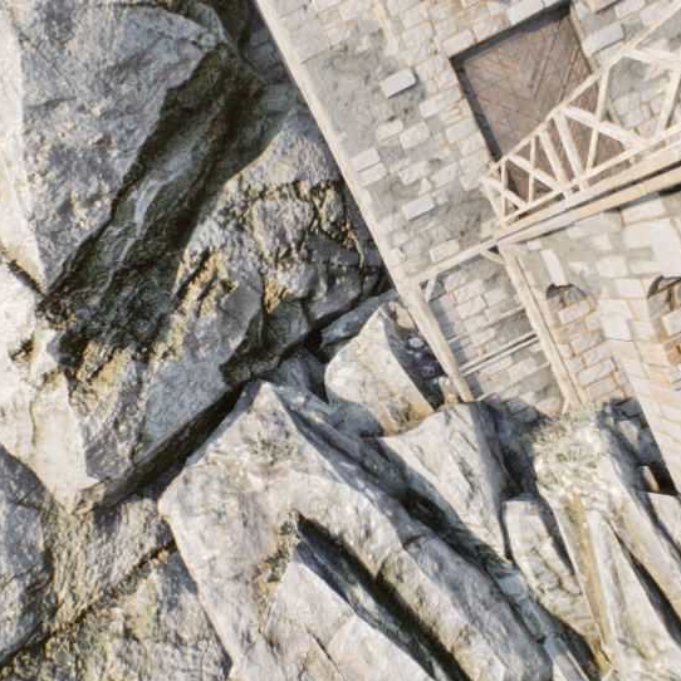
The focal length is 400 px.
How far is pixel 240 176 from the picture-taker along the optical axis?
1021 cm

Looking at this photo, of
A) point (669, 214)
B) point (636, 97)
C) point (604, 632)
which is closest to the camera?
point (669, 214)

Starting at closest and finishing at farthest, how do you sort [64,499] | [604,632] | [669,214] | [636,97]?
[669,214] < [604,632] < [636,97] < [64,499]

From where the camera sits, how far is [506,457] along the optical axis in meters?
9.12

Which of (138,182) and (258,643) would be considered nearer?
(258,643)

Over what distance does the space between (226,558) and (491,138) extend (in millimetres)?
10936

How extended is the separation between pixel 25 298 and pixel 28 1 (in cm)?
670

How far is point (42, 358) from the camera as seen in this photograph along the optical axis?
8.54m

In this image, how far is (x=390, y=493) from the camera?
850cm

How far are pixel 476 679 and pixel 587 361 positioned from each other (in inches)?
261

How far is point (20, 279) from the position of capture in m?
8.71

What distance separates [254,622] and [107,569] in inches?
154

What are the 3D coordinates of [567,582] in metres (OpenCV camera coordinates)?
(4.37, 4.65, 7.53)

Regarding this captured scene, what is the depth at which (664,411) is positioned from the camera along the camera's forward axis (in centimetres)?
651

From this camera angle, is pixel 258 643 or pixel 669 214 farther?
pixel 258 643

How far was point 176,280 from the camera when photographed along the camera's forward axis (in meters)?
9.70

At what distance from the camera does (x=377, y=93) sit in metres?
8.99

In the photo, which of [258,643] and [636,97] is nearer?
[258,643]

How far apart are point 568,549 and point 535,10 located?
11362mm

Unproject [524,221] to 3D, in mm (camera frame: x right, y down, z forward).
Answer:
(3461, -2226, 7392)

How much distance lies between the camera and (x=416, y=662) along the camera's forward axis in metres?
6.81

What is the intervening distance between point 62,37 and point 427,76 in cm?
821

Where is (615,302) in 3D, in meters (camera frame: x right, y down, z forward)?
(4.52, -0.63, 6.41)
